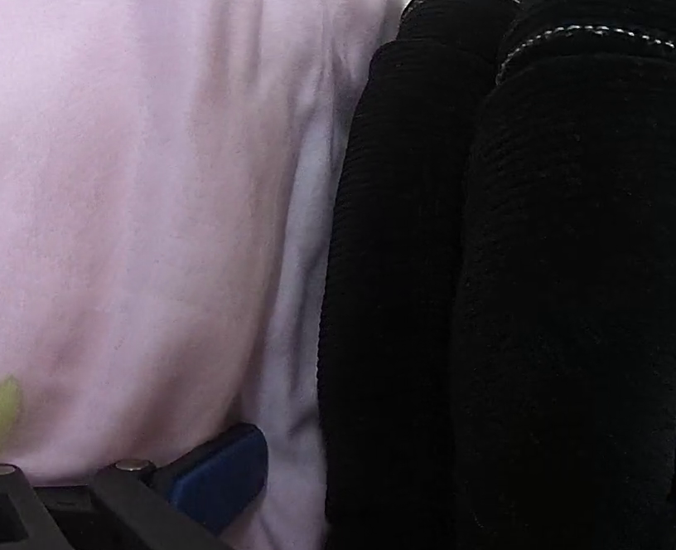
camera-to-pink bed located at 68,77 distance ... 0.118m.
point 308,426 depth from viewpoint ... 0.160m.
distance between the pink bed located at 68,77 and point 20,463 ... 0.078m.
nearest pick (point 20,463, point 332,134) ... Point 20,463.
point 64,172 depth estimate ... 0.117m.
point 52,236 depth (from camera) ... 0.114m.
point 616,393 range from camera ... 0.094m.
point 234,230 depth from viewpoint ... 0.146m.
